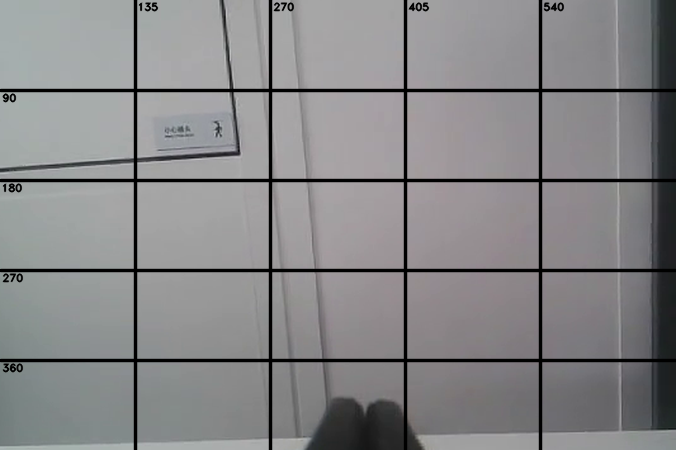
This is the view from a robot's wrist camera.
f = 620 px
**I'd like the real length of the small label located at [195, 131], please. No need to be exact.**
Approximately 12 cm.

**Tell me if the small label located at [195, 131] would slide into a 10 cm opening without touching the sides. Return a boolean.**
True

